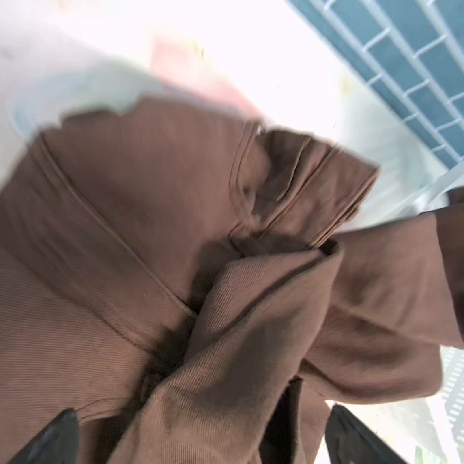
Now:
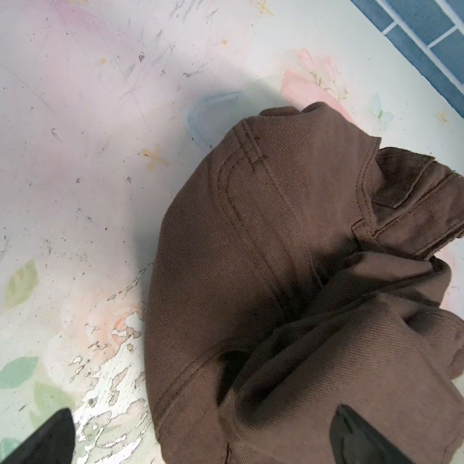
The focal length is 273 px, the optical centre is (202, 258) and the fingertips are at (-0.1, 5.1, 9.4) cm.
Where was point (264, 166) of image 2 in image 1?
[70, 192]
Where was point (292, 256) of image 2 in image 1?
[142, 293]
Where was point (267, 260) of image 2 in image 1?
[110, 304]
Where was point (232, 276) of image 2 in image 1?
[67, 334]
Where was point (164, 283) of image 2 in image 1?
out of view
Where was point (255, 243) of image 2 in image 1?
[89, 287]
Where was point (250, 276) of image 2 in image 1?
[93, 328]
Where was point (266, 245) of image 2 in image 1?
[103, 287]
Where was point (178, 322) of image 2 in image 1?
out of view
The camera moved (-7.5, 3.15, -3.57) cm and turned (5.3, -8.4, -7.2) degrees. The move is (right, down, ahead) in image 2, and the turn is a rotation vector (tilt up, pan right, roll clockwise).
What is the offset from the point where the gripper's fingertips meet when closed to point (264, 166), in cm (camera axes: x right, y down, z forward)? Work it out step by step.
Same point in image 1: (70, 192)
Lens distortion: small
Without the rotation = (70, 192) rotated by (-5.3, 8.4, 7.2) degrees = (125, 209)
Disparity in x = 125 - 264 = -139 px
Pixels from centre = 125 - 202 = -77 px
Depth = (focal length * move right - pixels from centre * move ahead) / disparity = (273 * (-7.5) - (-77) * (-3.57)) / (-139) = (-2047.5 - 274.89) / (-139) = -2322.39 / (-139) = 16.7 cm
Right of the camera ≈ 3.8 cm
Down from the camera ≈ -5.3 cm
Offset = (right, down, depth) - fingertips = (3.8, -5.3, 16.7) - (-0.1, 5.1, 9.4) = (3.9, -10.4, 7.3) cm
If I closed now, would that point be between the fingertips? no
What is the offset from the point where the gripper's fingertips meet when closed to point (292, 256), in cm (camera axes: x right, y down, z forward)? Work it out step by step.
Same point in image 1: (142, 293)
Lens distortion: small
Without the rotation = (142, 293) rotated by (-5.3, 8.4, 7.2) degrees = (177, 313)
Disparity in x = 177 - 292 = -115 px
Pixels from centre = 177 - 202 = -25 px
Depth = (focal length * move right - pixels from centre * move ahead) / disparity = (273 * (-7.5) - (-25) * (-3.57)) / (-115) = (-2047.5 - 89.25) / (-115) = -2136.75 / (-115) = 18.6 cm
Right of the camera = (x - centre x) * depth / focal length = (292 - 202) * 18.6 / 273 = 6.1 cm
Down from the camera = (y - centre y) * depth / focal length = (256 - 258) * 18.6 / 273 = -0.1 cm
Offset = (right, down, depth) - fingertips = (6.1, -0.1, 18.6) - (-0.1, 5.1, 9.4) = (6.2, -5.2, 9.2) cm
If I closed now, would that point be between the fingertips? no
